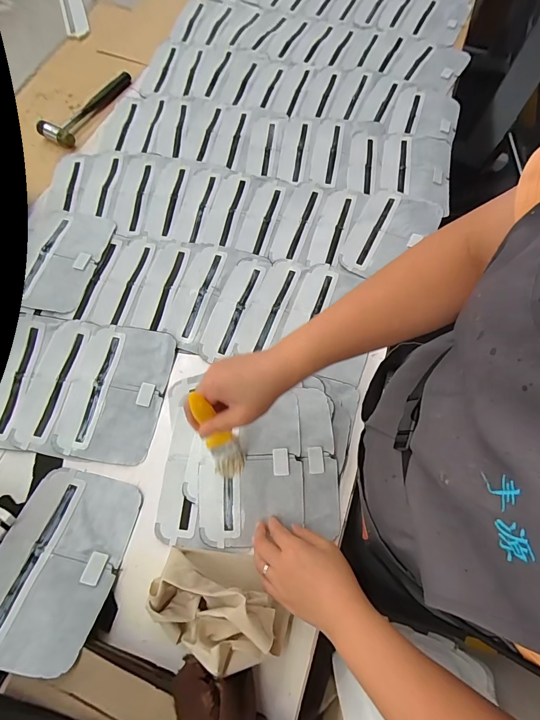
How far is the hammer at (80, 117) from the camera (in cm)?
71.5
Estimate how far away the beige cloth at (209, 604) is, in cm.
38.0
